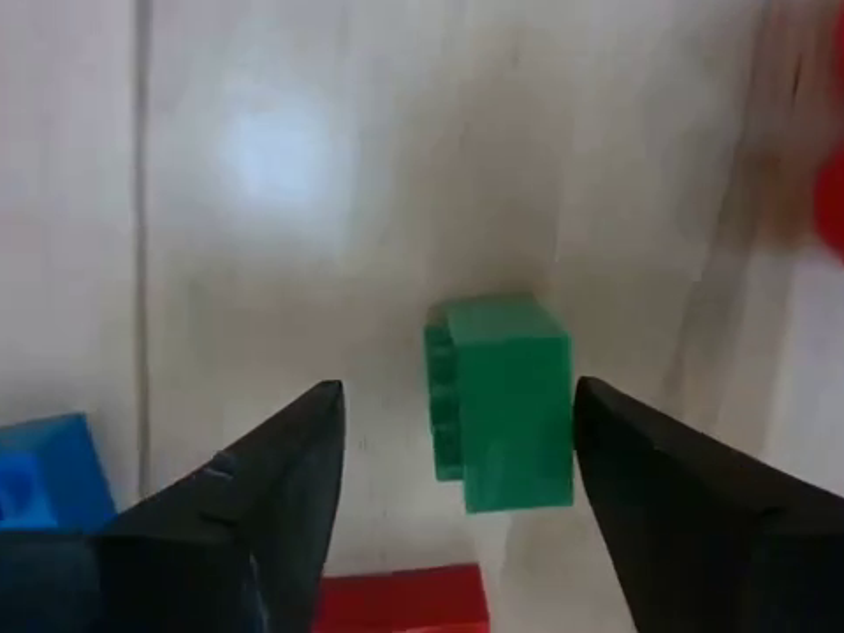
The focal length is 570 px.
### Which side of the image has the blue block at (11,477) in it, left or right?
left

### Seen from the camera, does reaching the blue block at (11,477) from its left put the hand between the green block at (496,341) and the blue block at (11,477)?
no

